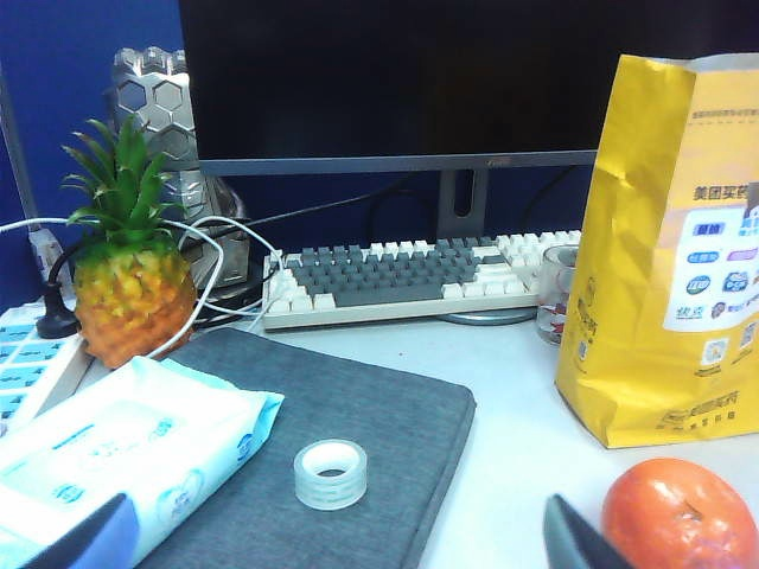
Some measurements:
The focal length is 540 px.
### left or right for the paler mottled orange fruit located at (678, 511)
right

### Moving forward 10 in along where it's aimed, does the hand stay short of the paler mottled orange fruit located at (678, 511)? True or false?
False

